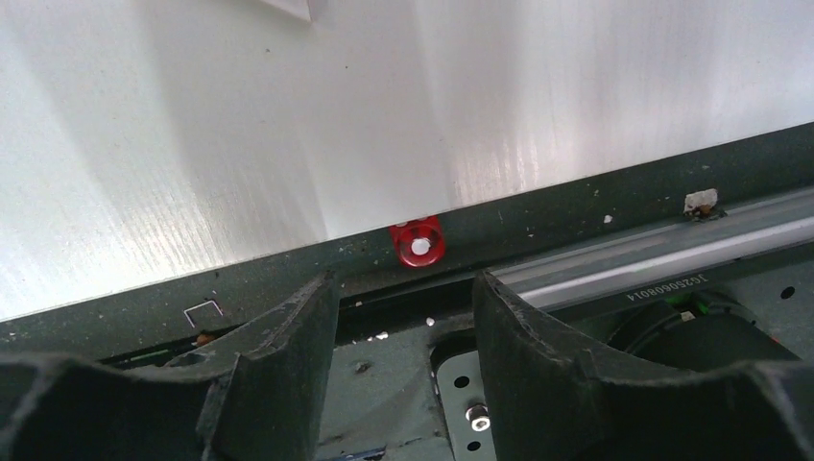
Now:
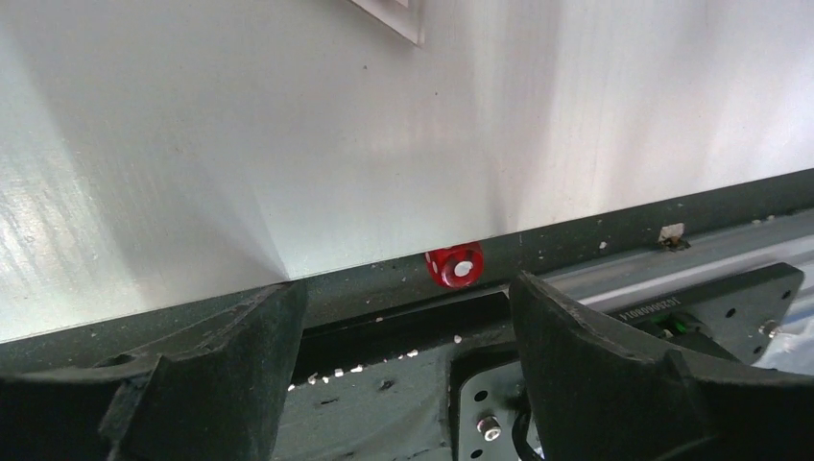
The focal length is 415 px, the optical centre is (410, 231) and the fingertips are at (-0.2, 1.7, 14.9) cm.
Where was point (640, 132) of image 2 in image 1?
[606, 81]
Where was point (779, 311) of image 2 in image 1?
out of view
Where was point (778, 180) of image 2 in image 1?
out of view
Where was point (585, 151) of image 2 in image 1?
[537, 109]
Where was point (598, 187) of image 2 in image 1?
[565, 149]
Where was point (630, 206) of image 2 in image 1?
[615, 168]
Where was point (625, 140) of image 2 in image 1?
[587, 93]
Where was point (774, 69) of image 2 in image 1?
out of view
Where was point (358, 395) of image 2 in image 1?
[335, 377]
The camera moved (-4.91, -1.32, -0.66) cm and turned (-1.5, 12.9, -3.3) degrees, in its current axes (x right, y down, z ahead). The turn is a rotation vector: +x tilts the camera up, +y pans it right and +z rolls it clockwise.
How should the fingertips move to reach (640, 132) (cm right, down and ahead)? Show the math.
Match in image 1: (606, 81)
Lens distortion: small
Without the rotation = (606, 81) rotated by (1.5, -12.9, 3.3) degrees = (510, 89)
Parallax in x = 510 - 640 = -130 px
Pixels from centre = 510 - 410 = 100 px
Depth = (focal length * move right - pixels from centre * move ahead) / parallax = (415 * (-4.91) - 100 * (-0.66)) / (-130) = (-2037.65 - (-66)) / (-130) = -1971.65 / (-130) = 15.2 cm
Right of the camera = (x - centre x) * depth / focal length = (640 - 410) * 15.2 / 415 = 8.4 cm
Down from the camera = (y - centre y) * depth / focal length = (132 - 231) * 15.2 / 415 = -3.6 cm
Offset = (right, down, depth) - fingertips = (8.4, -3.6, 15.2) - (-0.2, 1.7, 14.9) = (8.6, -5.3, 0.3) cm
Between the fingers? no
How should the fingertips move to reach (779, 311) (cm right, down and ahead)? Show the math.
Match in image 1: out of view, so can't triangulate
Depth by eye ≈ 22.6 cm
Right of the camera ≈ 20.4 cm
Down from the camera ≈ 4.4 cm
Offset = (right, down, depth) - fingertips = (20.4, 4.4, 22.6) - (-0.2, 1.7, 14.9) = (20.6, 2.7, 7.7) cm
Between the fingers? no
